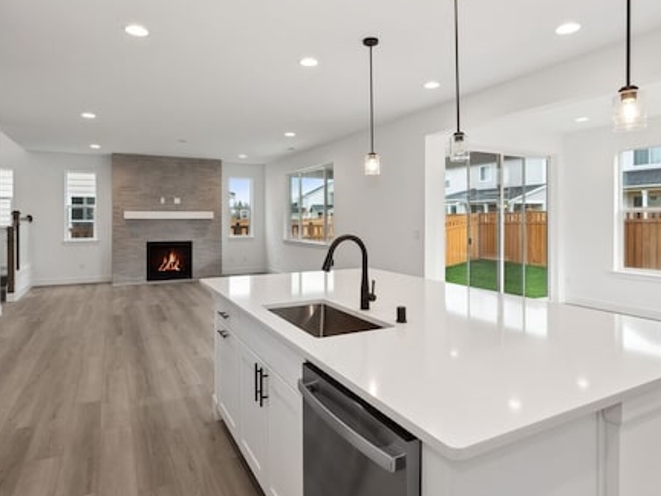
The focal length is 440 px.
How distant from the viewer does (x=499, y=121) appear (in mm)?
4620

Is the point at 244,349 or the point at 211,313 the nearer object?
the point at 244,349

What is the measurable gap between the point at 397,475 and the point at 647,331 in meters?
1.23

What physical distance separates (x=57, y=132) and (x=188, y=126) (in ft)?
7.08

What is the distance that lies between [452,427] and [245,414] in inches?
63.0

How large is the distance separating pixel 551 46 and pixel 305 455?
137 inches

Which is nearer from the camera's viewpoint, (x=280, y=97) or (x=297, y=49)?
(x=297, y=49)

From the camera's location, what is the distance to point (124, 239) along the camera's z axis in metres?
9.06

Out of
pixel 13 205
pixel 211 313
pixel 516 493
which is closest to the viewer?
pixel 516 493

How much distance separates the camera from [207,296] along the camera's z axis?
25.1 ft

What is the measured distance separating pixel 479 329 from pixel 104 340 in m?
4.52

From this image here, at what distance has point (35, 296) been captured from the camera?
25.7ft

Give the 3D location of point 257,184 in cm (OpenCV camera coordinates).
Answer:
(-179, -161, 1098)

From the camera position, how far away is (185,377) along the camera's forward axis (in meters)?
3.83

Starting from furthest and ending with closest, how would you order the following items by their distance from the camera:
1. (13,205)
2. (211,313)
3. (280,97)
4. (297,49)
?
(13,205) → (211,313) → (280,97) → (297,49)

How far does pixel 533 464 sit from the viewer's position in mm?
1108

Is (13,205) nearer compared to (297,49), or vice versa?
(297,49)

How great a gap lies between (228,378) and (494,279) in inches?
196

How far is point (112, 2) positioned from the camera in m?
2.74

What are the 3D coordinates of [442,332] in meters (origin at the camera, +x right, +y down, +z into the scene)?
(0.44, 0.33, 1.73)

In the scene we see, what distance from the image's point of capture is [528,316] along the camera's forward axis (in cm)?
198

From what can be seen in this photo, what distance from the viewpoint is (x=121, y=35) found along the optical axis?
3.27 metres

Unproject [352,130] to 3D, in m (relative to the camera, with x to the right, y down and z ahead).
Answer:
(0.36, -1.86, 6.87)
